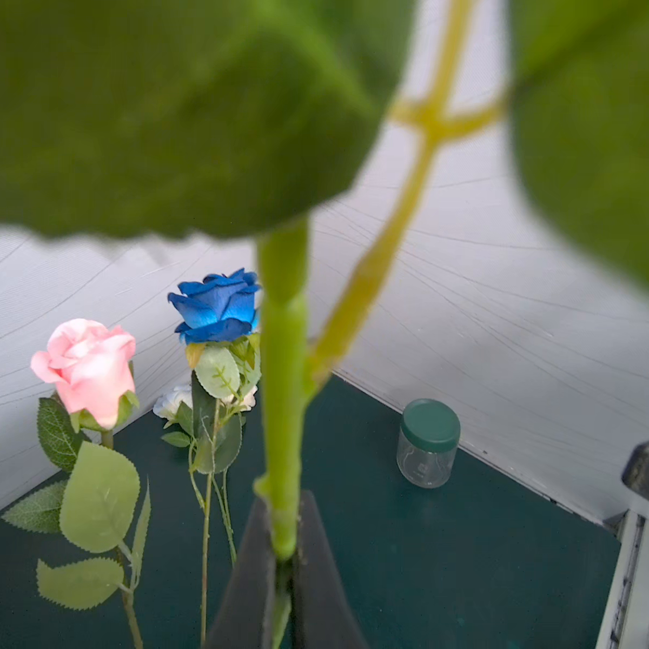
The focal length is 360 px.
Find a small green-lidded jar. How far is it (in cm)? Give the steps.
Position in the image: (429, 431)
Opposite edges: (418, 485), (435, 400)
Apparent size = √((435 - 418)² + (485 - 400)²) = 87 px
True size ≈ 13.1 cm
Distance = focal length · true size / apparent size = 360 · 13.1 / 87 = 54.2 cm
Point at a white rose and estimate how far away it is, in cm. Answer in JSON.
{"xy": [169, 411], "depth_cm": 72.2}
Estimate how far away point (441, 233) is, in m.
0.568
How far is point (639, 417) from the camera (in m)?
0.472
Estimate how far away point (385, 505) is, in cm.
57.2
